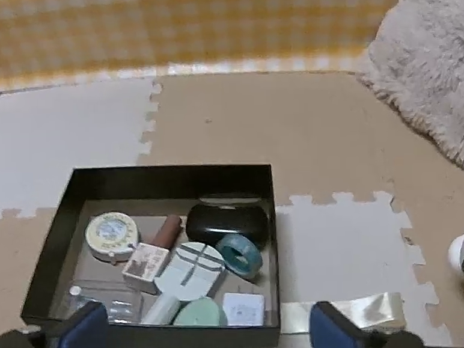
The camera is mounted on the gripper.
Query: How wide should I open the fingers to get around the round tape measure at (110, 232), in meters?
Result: ~0.053 meters
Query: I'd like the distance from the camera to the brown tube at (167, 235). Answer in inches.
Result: ~17.0 inches
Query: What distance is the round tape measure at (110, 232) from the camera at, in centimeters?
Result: ~43.5 centimeters
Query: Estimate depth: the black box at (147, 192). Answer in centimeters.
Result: ~45.2 centimeters
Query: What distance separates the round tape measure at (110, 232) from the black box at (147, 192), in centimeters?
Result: ~5.6 centimeters
